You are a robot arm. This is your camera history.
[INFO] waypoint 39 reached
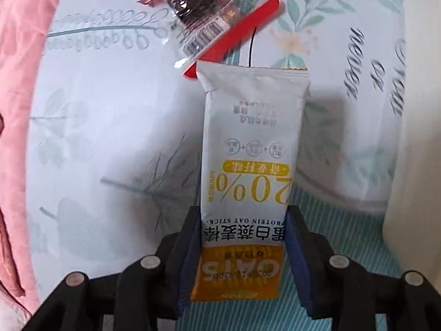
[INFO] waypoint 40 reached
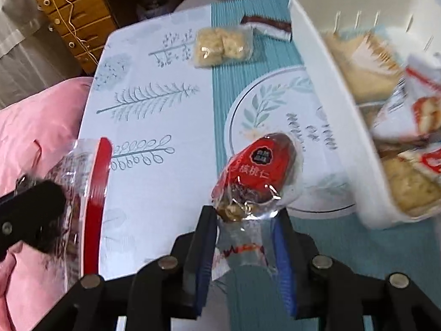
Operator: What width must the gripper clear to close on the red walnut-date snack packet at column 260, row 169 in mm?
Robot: 45 millimetres.
